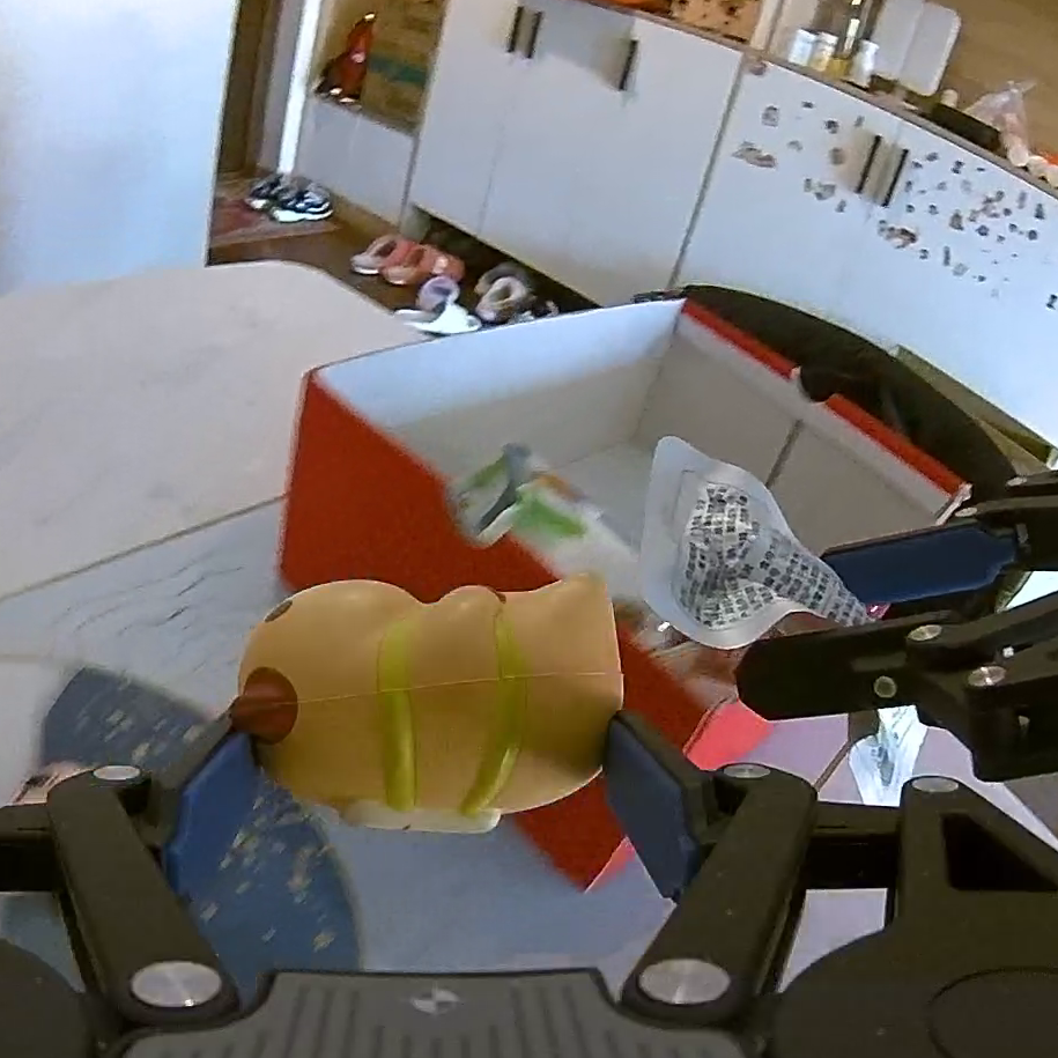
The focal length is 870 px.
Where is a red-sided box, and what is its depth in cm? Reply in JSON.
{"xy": [585, 390], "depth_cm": 49.3}
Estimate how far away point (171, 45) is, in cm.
112.3
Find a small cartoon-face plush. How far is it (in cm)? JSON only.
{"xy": [450, 714], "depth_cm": 13.2}
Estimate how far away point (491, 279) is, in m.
2.545
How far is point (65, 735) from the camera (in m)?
0.306
